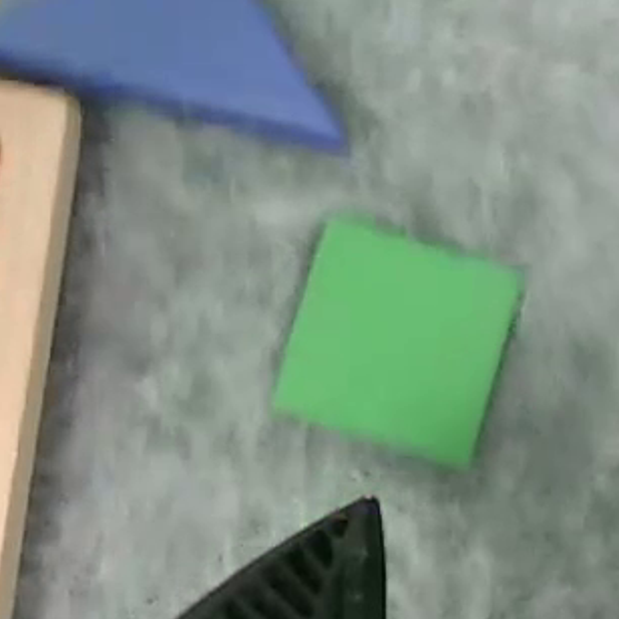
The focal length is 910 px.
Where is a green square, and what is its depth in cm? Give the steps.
Position in the image: (398, 338)
Edges: (298, 308), (497, 373)
Apparent span = sqrt((497 - 298)^2 + (373 - 308)^2) = 209 px
Real span ≈ 3.7 cm
Distance from the camera = focal length * real span / apparent span = 910 * 3.7 / 209 = 16.1 cm
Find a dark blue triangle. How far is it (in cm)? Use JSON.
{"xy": [157, 29], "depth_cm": 15.9}
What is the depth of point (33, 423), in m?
0.161
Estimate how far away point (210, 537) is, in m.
0.166
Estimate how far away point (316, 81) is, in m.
0.172
